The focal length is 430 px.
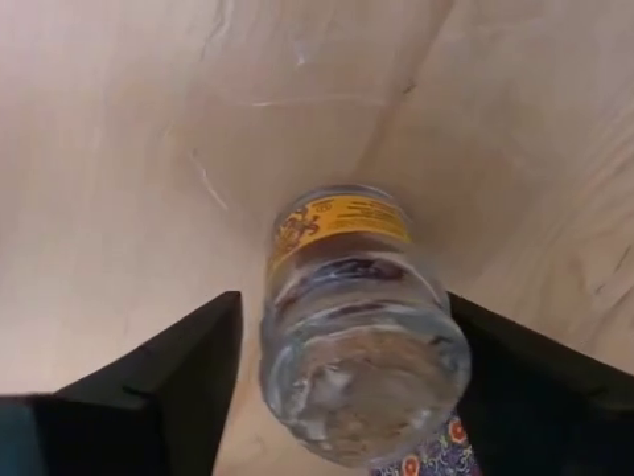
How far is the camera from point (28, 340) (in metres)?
0.129

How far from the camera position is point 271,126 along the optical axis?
0.335 ft

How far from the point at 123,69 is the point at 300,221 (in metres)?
0.052

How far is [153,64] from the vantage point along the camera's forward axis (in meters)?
0.094

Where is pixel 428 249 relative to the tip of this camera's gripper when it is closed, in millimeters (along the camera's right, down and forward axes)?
(27, -17, 12)

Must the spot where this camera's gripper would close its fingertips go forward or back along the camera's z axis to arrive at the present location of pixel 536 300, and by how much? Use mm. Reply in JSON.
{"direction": "forward", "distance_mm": 24}

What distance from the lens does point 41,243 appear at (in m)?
0.113

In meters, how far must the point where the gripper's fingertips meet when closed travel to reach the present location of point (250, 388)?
0.054

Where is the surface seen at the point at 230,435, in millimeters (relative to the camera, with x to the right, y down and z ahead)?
(-32, 73, 155)

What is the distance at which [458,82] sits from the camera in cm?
10.0

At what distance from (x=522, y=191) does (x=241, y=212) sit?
7.4cm

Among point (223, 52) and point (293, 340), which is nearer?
point (293, 340)

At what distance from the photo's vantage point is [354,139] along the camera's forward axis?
0.105m

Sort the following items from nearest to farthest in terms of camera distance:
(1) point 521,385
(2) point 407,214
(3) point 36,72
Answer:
(1) point 521,385, (3) point 36,72, (2) point 407,214

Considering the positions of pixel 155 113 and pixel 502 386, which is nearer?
pixel 502 386

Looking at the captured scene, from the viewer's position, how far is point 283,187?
0.361 feet

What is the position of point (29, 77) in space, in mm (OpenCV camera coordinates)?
(-65, -36, 93)

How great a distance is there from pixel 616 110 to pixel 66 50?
128 mm

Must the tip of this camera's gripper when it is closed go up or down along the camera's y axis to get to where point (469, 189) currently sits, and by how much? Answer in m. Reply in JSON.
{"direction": "up", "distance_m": 0.033}

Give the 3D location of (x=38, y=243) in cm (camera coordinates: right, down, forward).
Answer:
(-7.6, 0.2, 11.3)

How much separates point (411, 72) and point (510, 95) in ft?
0.081

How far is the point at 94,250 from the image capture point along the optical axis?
11.5cm

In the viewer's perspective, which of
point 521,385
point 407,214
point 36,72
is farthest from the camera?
point 407,214

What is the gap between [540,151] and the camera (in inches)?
4.33

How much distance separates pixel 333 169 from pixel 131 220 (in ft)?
0.180

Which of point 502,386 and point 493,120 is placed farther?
point 493,120

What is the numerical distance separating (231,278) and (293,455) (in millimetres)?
84
